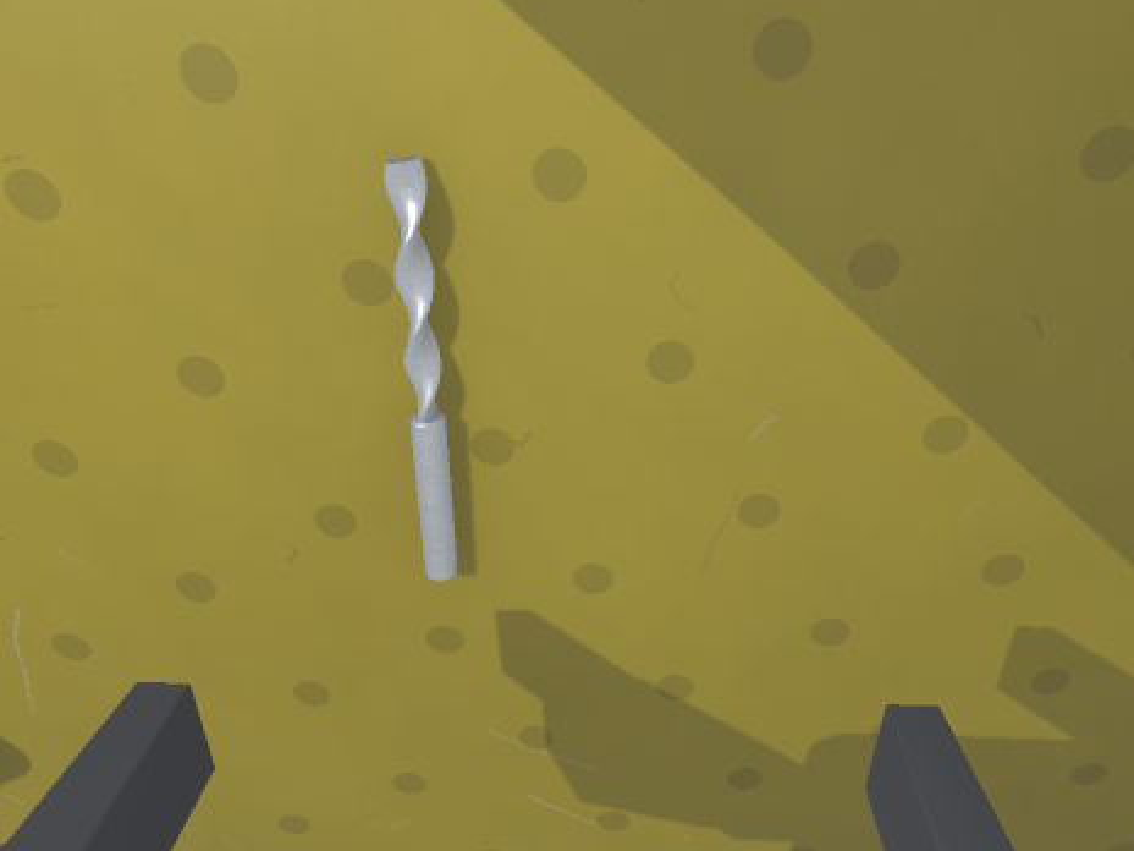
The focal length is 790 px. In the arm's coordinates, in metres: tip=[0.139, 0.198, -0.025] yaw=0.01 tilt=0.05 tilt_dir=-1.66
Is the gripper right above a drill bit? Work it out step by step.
Drill bit: pixel (424, 368)
Going straight down, the gripper lands at: (568, 509)
Error right in the image ≈ -0.026 m
Error up in the image ≈ 0.036 m
Image right, in the arm's axes = (cos(yaw), sin(yaw)) = (cos(0.01), sin(0.01)) = (1.000, 0.010)
Image up, in the arm's axes = (-sin(yaw), cos(yaw)) = (-0.010, 1.000)
Move = error right × image right + error up × image up = -0.026 × (1.000, 0.010) + 0.036 × (-0.010, 1.000) = (-0.026, 0.036) m
New position = tip + move = (0.139, 0.198) + (-0.026, 0.036) = (0.113, 0.234) m
Distance to move = √((-0.026)² + 0.036²) = 0.044 m
Lined up (within 0.02 m)? 0.044 ≥ 0.02, so no
